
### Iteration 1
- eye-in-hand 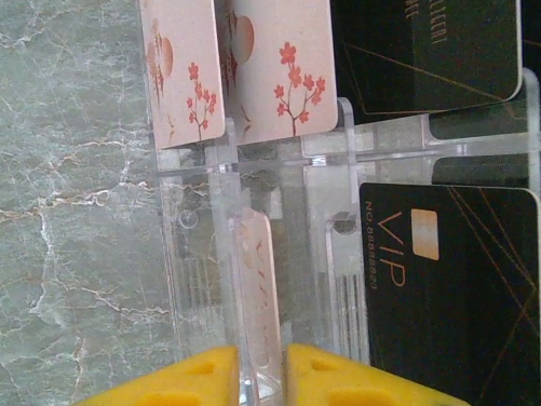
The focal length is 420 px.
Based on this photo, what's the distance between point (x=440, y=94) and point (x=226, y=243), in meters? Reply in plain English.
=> About 0.101 metres, straight-line.
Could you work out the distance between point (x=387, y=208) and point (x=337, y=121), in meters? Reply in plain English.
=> About 0.026 metres, straight-line.

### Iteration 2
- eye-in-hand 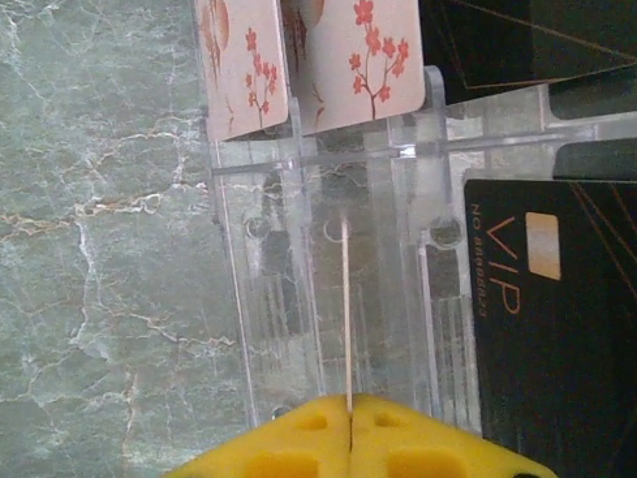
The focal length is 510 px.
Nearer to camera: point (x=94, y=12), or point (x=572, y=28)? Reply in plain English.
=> Point (x=572, y=28) is nearer the lens.
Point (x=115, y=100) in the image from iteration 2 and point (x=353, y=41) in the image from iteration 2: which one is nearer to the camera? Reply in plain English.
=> Point (x=353, y=41) in the image from iteration 2 is the nearer one.
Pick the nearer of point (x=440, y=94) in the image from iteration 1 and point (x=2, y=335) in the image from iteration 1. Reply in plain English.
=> Point (x=440, y=94) in the image from iteration 1 is the nearer one.
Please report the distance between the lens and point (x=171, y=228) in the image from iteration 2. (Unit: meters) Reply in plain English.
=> Looks like 0.161 metres.
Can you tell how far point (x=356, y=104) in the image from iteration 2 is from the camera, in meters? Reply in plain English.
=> Depth: 0.100 metres.
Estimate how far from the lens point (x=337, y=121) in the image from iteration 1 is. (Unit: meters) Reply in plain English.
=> Maybe 0.096 metres.
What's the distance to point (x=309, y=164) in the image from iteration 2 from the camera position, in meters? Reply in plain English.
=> About 0.150 metres.
